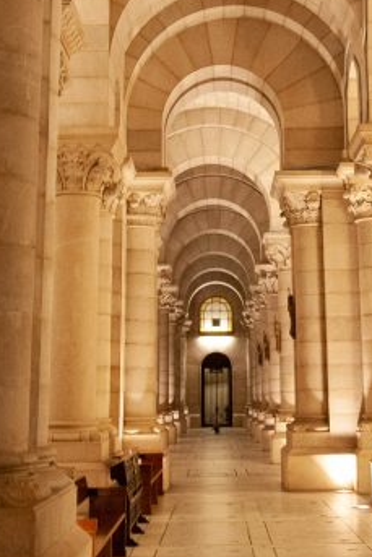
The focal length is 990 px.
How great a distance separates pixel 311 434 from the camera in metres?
15.7

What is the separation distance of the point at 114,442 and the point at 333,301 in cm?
409

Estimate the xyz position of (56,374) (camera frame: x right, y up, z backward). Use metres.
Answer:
(-1.53, -1.11, -12.13)

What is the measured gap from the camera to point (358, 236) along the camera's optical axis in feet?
49.9

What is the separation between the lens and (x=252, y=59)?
16340mm

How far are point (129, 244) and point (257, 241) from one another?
51.9 ft

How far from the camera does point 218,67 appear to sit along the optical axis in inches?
655

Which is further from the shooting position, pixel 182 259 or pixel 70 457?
pixel 182 259

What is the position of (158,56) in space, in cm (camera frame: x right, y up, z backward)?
(-48, 374, -1645)

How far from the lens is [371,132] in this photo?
13.1m

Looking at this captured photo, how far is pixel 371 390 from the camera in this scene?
1486 cm

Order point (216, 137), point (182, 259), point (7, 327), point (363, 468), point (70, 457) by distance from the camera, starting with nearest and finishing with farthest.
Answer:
point (7, 327) → point (70, 457) → point (363, 468) → point (216, 137) → point (182, 259)

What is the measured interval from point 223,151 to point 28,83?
20566 mm

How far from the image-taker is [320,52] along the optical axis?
15.6 meters

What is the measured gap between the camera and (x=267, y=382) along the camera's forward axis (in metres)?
30.1

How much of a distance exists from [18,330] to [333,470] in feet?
34.5

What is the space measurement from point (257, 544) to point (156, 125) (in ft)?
26.5

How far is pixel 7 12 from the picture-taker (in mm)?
5828

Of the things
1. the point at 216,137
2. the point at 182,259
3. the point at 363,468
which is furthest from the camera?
the point at 182,259

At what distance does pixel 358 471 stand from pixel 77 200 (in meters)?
5.93

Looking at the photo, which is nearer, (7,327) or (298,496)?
(7,327)

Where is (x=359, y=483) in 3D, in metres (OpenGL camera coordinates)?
(2.52, -2.92, -14.86)
